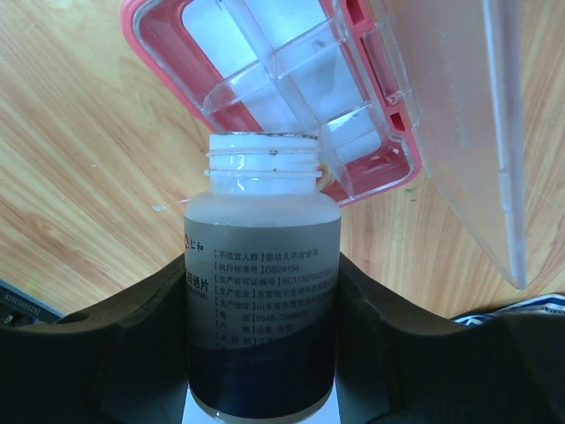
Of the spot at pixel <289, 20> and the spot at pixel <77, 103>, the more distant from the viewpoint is the spot at pixel <77, 103>.
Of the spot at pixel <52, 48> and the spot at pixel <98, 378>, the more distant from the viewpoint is the spot at pixel <52, 48>.
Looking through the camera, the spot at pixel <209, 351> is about 98 mm away.
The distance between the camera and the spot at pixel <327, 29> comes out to 112 mm.
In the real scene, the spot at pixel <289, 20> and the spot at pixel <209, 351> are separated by 104 mm, point to point.
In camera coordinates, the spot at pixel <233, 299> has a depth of 93 mm.
